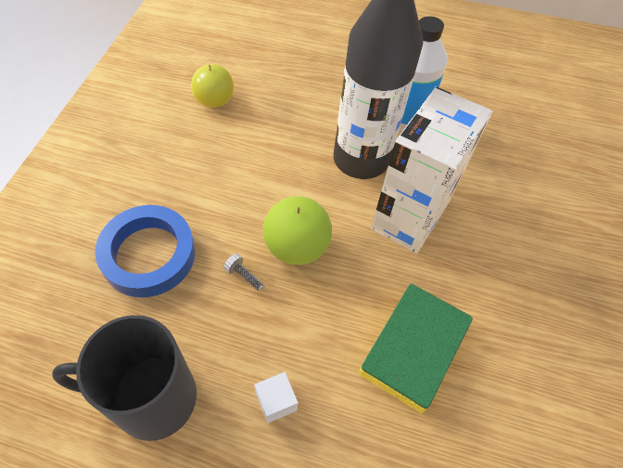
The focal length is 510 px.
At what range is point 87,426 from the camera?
0.492m

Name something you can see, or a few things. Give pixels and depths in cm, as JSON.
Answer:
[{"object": "box", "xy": [427, 166], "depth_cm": 50.1}, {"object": "cube", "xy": [276, 397], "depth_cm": 48.8}, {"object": "sponge", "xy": [416, 347], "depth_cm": 53.0}]

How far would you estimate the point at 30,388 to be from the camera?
50.8 cm

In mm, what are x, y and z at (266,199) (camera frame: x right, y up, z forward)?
(-58, 44, 649)

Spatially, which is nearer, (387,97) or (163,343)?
(163,343)

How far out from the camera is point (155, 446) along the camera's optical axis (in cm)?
48.7

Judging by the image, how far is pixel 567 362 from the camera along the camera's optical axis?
55.8 centimetres

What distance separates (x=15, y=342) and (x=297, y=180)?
37.9 centimetres

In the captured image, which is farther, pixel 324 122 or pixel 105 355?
pixel 324 122

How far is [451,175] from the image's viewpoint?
1.616 feet

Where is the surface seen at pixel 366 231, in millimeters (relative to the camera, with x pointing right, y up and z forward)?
(67, 3, 631)

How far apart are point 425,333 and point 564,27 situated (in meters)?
0.614

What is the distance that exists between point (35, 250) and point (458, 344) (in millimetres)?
492

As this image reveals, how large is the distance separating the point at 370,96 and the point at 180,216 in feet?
0.843

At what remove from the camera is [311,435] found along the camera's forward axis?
19.76 inches

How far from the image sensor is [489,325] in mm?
575

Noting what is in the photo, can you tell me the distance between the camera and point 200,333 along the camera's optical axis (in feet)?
1.804
